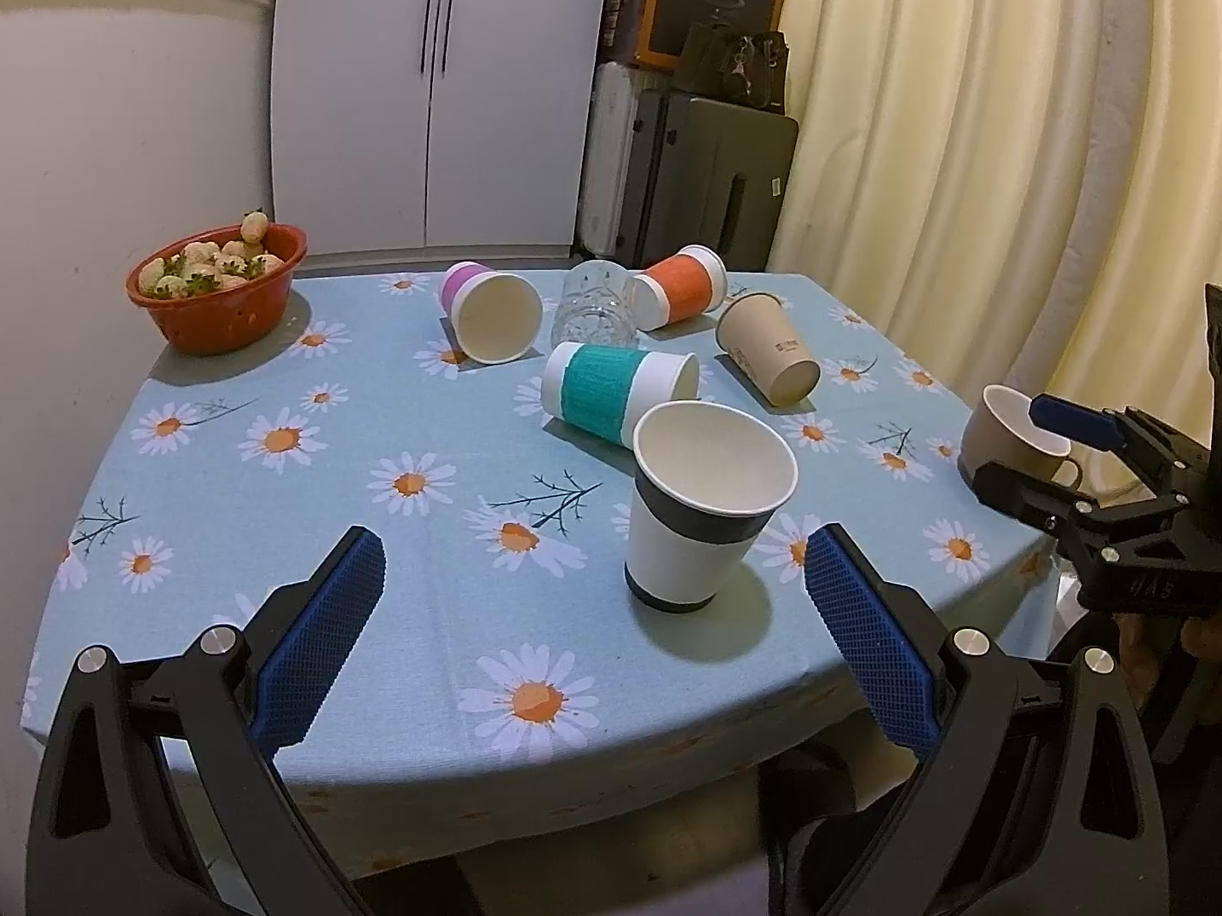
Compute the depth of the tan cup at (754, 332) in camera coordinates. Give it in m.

0.434 m

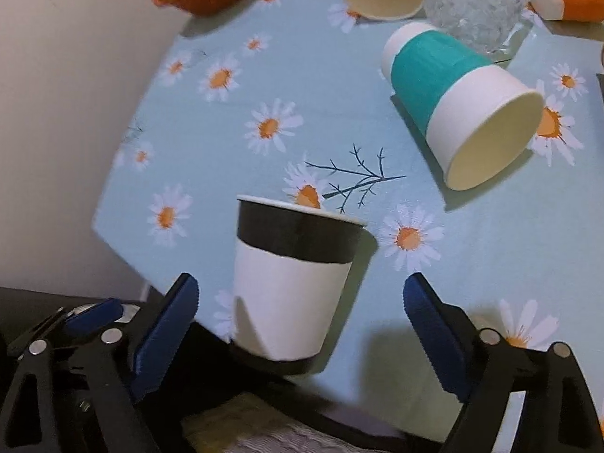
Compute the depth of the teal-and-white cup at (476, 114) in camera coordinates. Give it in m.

0.106 m

